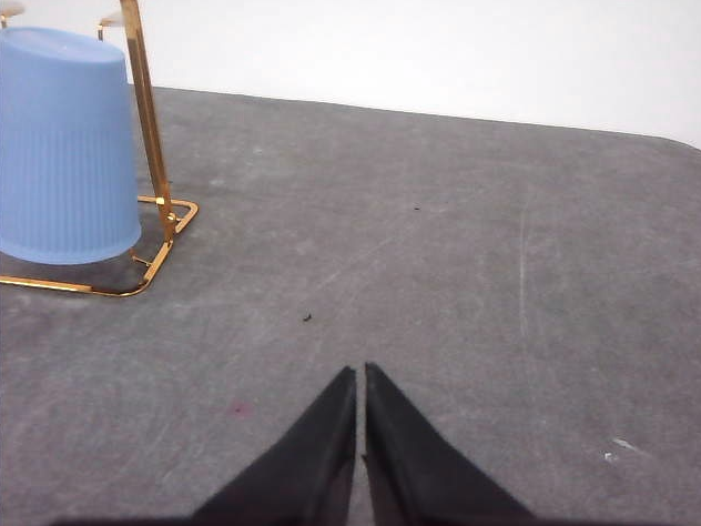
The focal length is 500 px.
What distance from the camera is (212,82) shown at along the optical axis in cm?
70.0

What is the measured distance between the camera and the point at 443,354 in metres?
0.298

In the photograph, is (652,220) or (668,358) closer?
(668,358)

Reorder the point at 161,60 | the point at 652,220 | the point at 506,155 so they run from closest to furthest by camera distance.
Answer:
the point at 652,220 → the point at 506,155 → the point at 161,60

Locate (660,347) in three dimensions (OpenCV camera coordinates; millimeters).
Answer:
(196, 54, 315)

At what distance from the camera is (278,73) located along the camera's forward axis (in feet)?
2.244

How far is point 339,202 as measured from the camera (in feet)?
1.486

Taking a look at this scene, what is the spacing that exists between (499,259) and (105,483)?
0.974 feet

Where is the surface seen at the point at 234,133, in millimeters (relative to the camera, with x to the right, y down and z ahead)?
(-132, -148, 577)

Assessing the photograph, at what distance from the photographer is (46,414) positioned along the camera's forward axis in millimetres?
245

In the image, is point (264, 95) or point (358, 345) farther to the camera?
point (264, 95)

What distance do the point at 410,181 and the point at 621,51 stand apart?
35.1 cm

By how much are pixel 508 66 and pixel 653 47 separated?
17.4 cm

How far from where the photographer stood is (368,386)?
0.367 ft

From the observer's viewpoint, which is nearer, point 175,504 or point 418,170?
point 175,504

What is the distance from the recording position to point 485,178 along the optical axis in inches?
20.57

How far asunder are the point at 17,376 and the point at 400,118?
537 mm

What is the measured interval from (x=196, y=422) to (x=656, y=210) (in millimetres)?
459

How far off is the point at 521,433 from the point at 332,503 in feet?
0.669

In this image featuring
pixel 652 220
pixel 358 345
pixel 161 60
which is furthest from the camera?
pixel 161 60

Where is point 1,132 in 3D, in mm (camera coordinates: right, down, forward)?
(-172, -64, 251)

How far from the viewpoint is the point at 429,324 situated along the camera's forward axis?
32.0 cm

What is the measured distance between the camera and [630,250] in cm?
41.5
